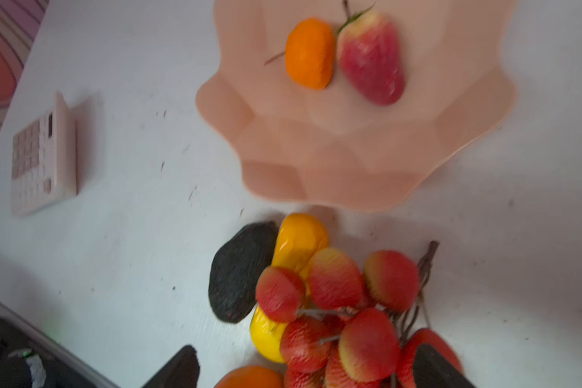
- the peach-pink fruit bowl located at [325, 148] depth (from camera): 248 millimetres.
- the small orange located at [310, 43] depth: 224 millimetres.
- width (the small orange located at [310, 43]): 45 millimetres.
